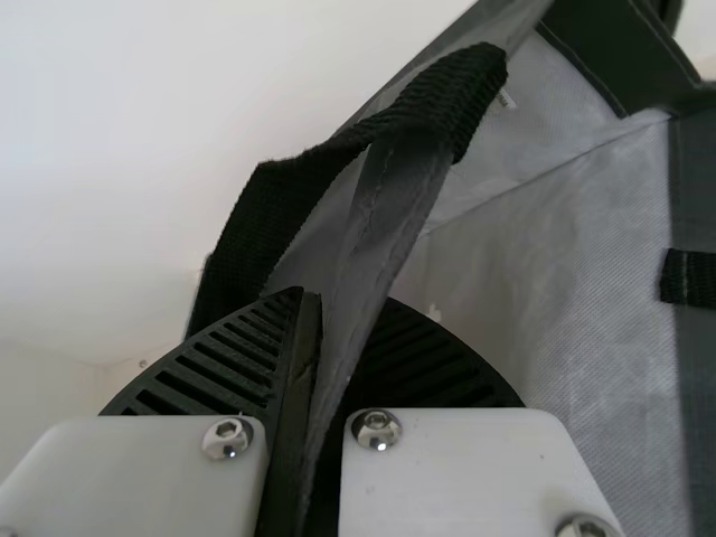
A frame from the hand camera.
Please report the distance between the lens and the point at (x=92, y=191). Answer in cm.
Estimated at 43.6 cm.

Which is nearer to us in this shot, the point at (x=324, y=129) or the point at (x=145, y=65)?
The point at (x=145, y=65) is nearer the lens.

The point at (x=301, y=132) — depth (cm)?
Estimated at 43.3 cm.

